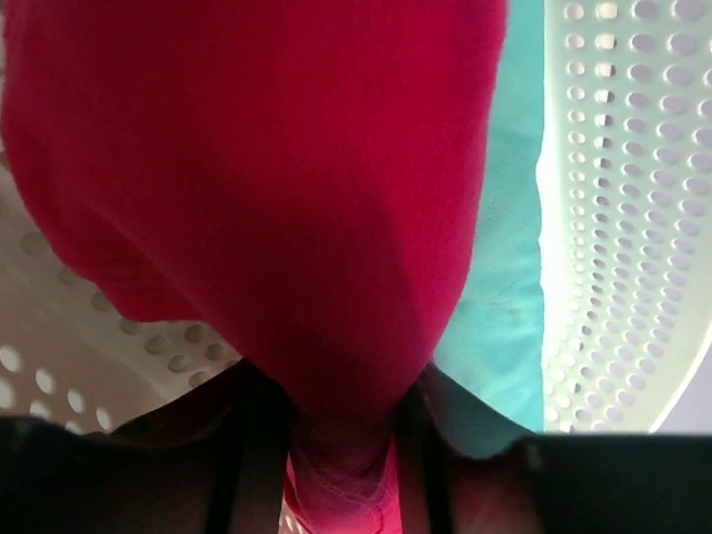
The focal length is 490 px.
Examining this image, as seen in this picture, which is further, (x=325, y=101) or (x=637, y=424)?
(x=637, y=424)

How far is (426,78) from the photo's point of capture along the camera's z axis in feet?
0.234

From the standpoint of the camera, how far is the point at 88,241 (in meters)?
0.096

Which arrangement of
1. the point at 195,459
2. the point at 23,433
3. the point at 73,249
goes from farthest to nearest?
the point at 73,249 → the point at 195,459 → the point at 23,433

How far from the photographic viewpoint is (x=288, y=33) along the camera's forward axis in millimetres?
64

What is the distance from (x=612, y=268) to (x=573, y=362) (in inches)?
3.07

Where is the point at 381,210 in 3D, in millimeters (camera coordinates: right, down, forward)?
(4, -9, 76)

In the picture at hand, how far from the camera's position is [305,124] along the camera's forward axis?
68 mm

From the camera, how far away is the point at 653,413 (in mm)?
253

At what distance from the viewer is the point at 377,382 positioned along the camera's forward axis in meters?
0.094

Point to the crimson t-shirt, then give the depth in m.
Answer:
(254, 163), 0.068 m

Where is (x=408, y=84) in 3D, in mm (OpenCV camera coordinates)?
(8, -26, 70)

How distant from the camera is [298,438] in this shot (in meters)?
0.110

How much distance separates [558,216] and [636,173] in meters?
0.046

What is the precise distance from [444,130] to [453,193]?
0.011m

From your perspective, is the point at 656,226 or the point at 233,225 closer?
the point at 233,225

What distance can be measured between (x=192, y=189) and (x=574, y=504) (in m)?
0.061

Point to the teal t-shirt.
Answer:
(507, 288)

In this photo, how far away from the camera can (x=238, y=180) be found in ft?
0.228
